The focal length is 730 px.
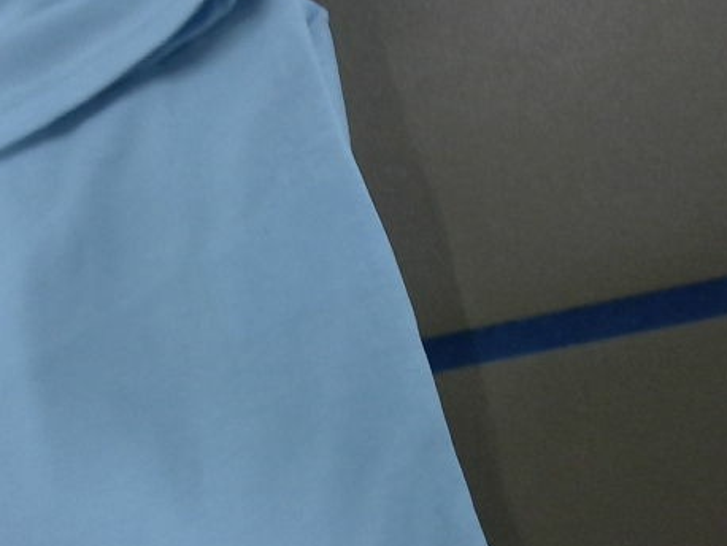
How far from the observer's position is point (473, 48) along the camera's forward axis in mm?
211

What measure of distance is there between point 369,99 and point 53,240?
10.4 cm

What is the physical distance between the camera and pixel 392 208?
0.210 m

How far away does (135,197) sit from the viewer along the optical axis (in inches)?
8.55

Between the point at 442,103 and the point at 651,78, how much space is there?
5.8cm

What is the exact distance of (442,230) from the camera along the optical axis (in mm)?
207

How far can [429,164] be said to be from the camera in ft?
0.689

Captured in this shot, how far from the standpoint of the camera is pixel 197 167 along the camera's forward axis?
21.4 cm

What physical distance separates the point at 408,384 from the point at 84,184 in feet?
0.373

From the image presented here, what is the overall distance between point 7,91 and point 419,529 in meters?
0.181

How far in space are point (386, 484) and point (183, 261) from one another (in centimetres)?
8.5

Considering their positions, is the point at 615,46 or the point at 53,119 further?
the point at 53,119

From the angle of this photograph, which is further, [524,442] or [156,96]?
[156,96]

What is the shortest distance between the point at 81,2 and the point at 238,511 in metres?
0.162

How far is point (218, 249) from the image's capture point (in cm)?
21.1

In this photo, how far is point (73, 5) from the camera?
8.95 inches

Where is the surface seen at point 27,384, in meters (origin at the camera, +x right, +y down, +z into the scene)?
(-0.099, 0.033, 0.217)

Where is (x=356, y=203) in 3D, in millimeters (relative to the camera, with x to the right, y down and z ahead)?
(-2, -19, 206)

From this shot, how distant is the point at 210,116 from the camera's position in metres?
0.215

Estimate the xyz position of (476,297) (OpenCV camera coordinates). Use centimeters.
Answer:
(3.1, 0.7, 20.4)

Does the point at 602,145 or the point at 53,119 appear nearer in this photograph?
the point at 602,145
